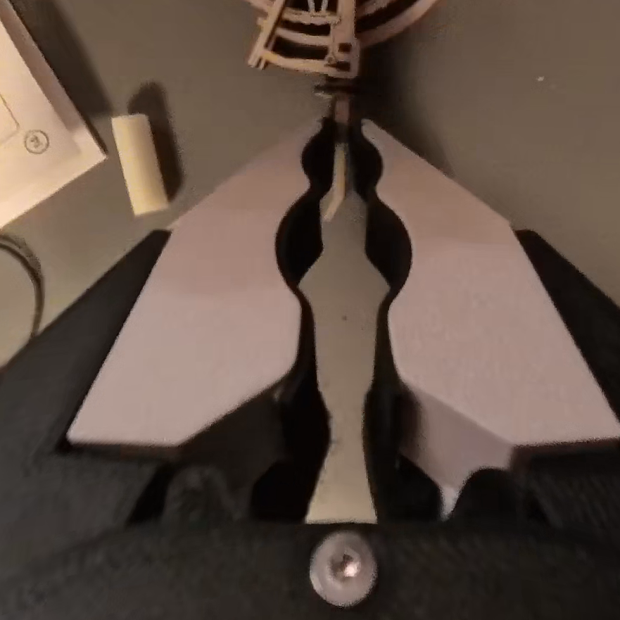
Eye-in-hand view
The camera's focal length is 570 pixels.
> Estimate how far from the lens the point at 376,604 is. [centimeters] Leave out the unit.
5.5
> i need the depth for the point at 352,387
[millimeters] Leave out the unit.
171
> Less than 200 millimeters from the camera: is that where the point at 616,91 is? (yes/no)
yes
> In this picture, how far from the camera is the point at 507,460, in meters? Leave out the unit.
0.067
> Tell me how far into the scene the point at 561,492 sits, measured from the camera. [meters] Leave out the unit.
0.064
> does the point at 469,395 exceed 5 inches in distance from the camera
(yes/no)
no
